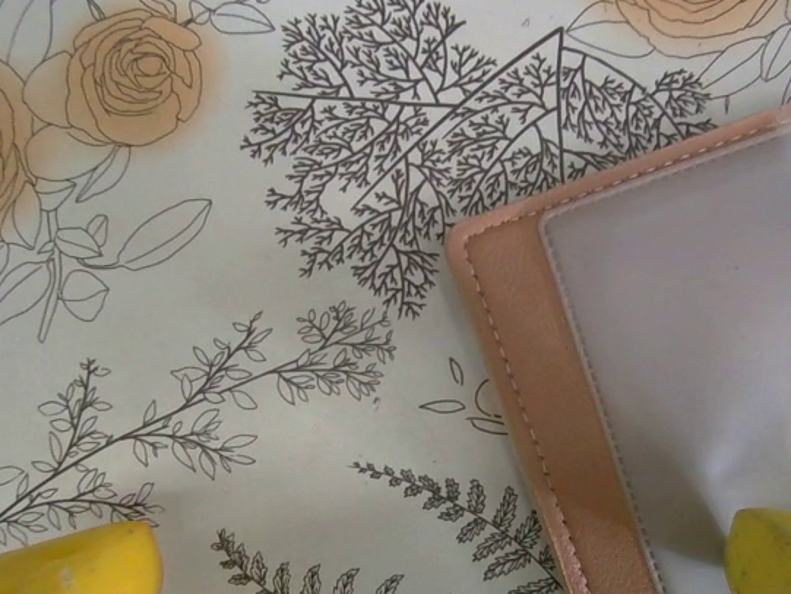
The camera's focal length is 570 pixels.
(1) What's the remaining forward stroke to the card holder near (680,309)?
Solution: 2.2 cm
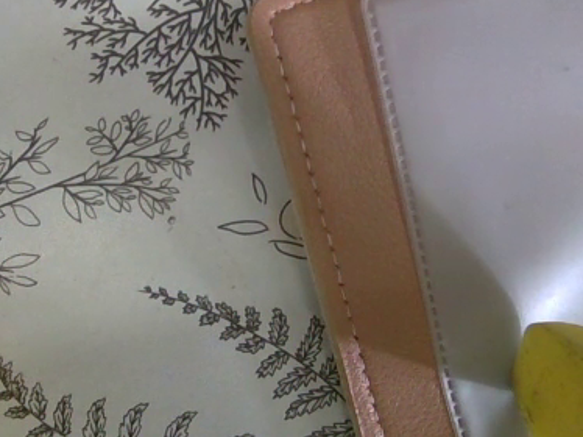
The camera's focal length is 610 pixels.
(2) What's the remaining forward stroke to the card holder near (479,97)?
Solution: 1.9 cm
